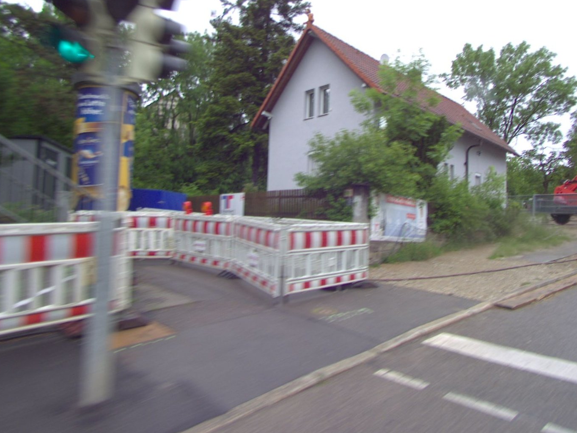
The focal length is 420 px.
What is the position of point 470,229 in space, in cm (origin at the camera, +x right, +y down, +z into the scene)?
(656, 46, 1496)

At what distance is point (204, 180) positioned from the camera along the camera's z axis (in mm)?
21894

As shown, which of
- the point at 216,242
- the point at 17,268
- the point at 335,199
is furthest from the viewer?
the point at 335,199

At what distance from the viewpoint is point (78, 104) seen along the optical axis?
33.9ft

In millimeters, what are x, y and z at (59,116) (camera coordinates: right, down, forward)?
(-6615, -2786, 12306)

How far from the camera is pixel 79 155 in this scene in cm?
1022

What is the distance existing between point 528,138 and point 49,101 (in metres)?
48.0

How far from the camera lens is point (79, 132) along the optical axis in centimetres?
1029

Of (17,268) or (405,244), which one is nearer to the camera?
(17,268)

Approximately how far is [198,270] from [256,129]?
1171 cm

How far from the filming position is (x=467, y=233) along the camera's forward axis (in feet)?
49.2

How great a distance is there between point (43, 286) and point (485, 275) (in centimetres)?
797

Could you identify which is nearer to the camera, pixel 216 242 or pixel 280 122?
pixel 216 242

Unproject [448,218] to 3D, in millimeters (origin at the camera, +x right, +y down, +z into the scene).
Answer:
(5137, 67, 13370)

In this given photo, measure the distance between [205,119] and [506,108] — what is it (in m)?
36.2

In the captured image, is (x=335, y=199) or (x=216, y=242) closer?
(x=216, y=242)

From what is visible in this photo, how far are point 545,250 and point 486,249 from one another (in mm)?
1695

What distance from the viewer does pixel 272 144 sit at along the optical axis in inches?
744

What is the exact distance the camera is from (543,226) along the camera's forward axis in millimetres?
13784

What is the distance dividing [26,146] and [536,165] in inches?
1865

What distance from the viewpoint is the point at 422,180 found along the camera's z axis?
11840 millimetres

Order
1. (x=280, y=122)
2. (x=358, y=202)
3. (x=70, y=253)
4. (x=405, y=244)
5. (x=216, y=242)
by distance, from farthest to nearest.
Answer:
(x=280, y=122) → (x=405, y=244) → (x=358, y=202) → (x=216, y=242) → (x=70, y=253)

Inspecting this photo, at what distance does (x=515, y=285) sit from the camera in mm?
7577
